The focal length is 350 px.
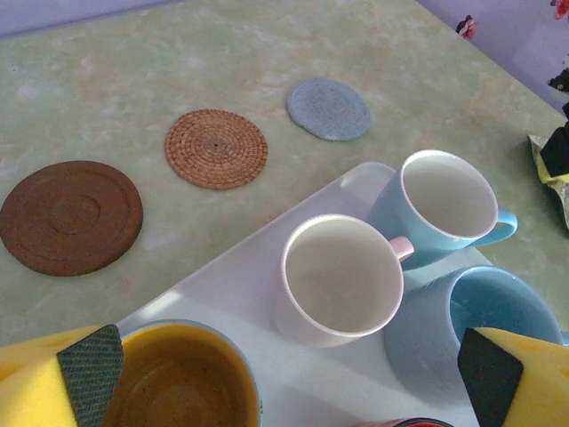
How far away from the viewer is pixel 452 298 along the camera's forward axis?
0.31 meters

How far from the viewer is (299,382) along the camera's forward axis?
0.906ft

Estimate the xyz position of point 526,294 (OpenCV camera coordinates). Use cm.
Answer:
(18.5, 6.2, 26.4)

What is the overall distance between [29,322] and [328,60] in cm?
46.0

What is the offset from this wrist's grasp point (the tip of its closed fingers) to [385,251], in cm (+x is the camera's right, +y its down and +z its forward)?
(6.7, -0.4, 14.2)

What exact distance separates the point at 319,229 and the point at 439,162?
0.431 feet

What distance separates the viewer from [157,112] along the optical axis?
38.4cm

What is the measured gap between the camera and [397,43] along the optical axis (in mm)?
559

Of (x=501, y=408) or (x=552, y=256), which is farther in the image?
(x=552, y=256)

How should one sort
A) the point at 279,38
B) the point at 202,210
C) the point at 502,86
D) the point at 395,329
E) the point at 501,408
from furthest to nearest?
the point at 502,86
the point at 279,38
the point at 202,210
the point at 395,329
the point at 501,408

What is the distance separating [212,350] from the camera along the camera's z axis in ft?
0.65

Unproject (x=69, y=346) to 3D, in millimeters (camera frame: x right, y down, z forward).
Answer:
(-48, 30, 77)

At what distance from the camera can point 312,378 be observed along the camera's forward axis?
280mm

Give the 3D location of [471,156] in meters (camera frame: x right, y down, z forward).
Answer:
(0.248, -0.076, 0.460)

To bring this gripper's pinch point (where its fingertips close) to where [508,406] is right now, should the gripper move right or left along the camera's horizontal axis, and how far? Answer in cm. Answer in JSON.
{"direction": "right", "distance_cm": 4.9}

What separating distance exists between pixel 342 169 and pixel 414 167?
0.12 meters

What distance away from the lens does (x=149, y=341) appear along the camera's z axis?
183 mm

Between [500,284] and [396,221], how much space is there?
9.6 cm

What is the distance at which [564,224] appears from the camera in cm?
43.2

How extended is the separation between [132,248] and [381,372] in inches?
9.42

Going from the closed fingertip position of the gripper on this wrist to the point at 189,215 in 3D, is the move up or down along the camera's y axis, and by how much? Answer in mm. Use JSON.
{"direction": "up", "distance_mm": 27}

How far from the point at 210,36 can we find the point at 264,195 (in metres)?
0.26

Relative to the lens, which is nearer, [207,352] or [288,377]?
[207,352]

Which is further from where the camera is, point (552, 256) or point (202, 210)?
point (552, 256)

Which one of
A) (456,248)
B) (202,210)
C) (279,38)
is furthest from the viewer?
(279,38)

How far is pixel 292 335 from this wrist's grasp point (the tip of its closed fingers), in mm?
164

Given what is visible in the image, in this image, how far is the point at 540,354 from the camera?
0.07 metres
